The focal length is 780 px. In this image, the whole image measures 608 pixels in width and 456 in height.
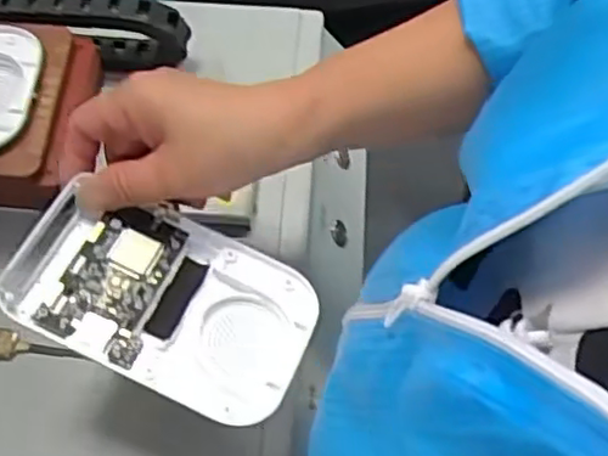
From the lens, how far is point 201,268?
1.497 feet

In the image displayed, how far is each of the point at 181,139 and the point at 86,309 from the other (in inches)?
4.18

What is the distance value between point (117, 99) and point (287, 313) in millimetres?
153

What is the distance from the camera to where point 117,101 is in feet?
1.398

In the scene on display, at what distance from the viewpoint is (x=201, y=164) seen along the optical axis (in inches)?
16.75

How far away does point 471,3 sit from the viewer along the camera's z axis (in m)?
0.411

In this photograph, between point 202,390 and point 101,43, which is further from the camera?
point 101,43

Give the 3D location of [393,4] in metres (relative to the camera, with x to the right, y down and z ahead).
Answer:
(0.092, -0.230, 0.799)

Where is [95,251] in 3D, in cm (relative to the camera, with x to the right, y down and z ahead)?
(-12.0, 1.3, 44.4)

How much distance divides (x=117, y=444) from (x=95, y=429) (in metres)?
0.017

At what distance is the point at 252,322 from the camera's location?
0.438 metres

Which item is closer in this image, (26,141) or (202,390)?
(202,390)

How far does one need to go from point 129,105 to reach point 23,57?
0.177 m

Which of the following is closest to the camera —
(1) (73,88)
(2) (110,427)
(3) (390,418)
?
(3) (390,418)

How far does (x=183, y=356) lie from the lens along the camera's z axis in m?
0.419

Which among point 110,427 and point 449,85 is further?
point 110,427

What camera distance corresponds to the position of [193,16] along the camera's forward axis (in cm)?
70.9

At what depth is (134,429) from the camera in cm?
49.5

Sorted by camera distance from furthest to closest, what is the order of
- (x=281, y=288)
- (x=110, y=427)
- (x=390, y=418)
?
1. (x=110, y=427)
2. (x=281, y=288)
3. (x=390, y=418)

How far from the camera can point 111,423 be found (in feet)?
1.620

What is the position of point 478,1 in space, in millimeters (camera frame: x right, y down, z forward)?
(92, -119, 410)

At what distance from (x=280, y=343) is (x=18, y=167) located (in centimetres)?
21.8

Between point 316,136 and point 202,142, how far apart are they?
0.204 feet
